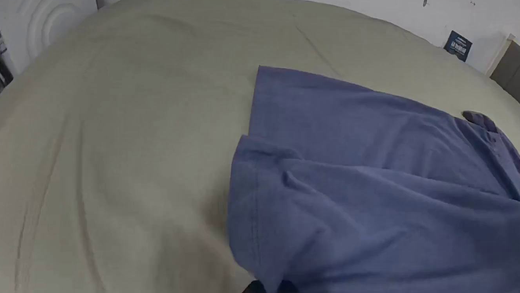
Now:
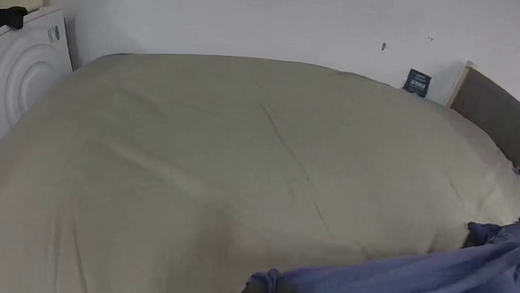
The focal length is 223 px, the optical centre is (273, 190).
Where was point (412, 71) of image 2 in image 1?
[453, 33]
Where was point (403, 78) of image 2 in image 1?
[444, 38]
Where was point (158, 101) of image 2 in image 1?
[187, 20]
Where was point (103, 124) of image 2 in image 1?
[128, 39]
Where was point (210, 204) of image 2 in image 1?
[238, 95]
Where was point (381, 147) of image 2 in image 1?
[423, 83]
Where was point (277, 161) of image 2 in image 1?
[314, 69]
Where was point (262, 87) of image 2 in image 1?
[298, 17]
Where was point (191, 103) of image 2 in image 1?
[223, 22]
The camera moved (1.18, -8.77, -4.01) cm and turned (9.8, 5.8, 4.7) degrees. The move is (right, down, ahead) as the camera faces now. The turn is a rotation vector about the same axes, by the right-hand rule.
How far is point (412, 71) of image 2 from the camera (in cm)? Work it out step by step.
Same point in image 1: (453, 33)
Lens distortion: too large to triangulate
Estimated depth ≈ 98.6 cm
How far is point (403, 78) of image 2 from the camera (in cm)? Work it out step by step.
Same point in image 1: (444, 38)
Lens distortion: too large to triangulate
Estimated depth ≈ 101.9 cm
